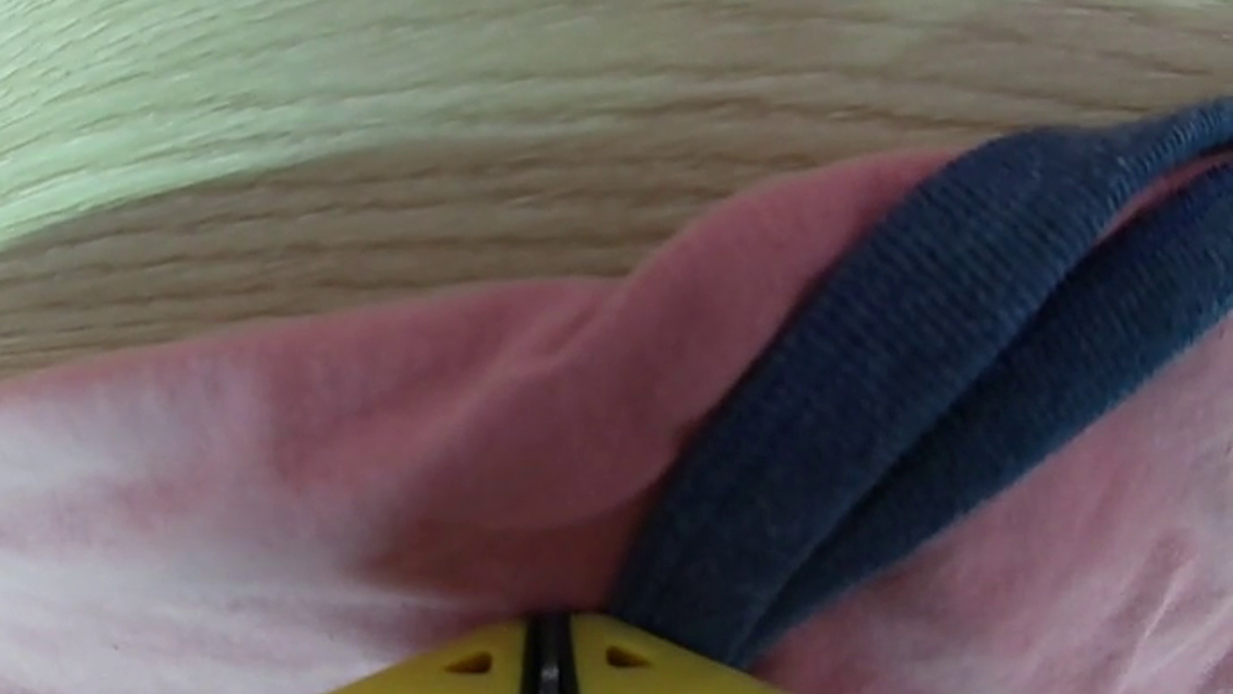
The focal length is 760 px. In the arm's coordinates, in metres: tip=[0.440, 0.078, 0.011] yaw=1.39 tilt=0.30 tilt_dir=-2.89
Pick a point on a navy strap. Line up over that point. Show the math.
Navy strap: at (975, 329)
Spot straight below the gripper: (557, 637)
Offset right in the picture ≈ 0.046 m
Offset up in the picture ≈ 0.045 m
Picture right, in the arm's axes = (cos(yaw), sin(yaw)) = (cos(1.39), sin(1.39)) = (0.180, 0.984)
Picture up, in the arm's axes = (-sin(yaw), cos(yaw)) = (-0.984, 0.180)
Move = offset right × picture right + offset up × picture up = 0.046 × (0.180, 0.984) + 0.045 × (-0.984, 0.180) = (-0.036, 0.053) m
Goal = tip + move = (0.440, 0.078) + (-0.036, 0.053) = (0.404, 0.131) m
Length of the move = √((-0.036)² + 0.053²) = 0.064 m
Lined up already (within 0.02 m)? 0.064 ≥ 0.02, so no
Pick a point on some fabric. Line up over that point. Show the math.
Fabric: at (76, 574)
Spot straight below the gripper: (557, 637)
Offset right in the picture ≈ -0.085 m
Offset up in the picture ≈ -0.006 m (as if seen from straight overhead; perspective puts the point's pixel above the landing spot)
Picture right, in the arm's axes = (cos(yaw), sin(yaw)) = (cos(1.39), sin(1.39)) = (0.180, 0.984)
Picture up, in the arm's axes = (-sin(yaw), cos(yaw)) = (-0.984, 0.180)
Move = offset right × picture right + offset up × picture up = -0.085 × (0.180, 0.984) + (-0.006) × (-0.984, 0.180) = (-0.009, -0.085) m
Goal = tip + move = (0.440, 0.078) + (-0.009, -0.085) = (0.431, -0.007) m
Length of the move = √((-0.009)² + (-0.085)²) = 0.085 m
Lined up already (within 0.02 m)? 0.085 ≥ 0.02, so no
